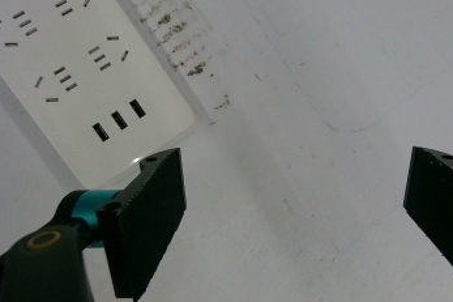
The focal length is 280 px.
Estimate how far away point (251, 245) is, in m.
0.222
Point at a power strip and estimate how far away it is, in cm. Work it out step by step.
Location: (72, 58)
Edges: (24, 105), (135, 27)
Size in the image = sqrt((135 - 24)^2 + (105 - 27)^2) = 136 px
True size ≈ 8.6 cm
Depth = focal length * true size / size in the image = 280 * 8.6 / 136 = 17.7 cm
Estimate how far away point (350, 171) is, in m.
0.234
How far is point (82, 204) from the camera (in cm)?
7.4
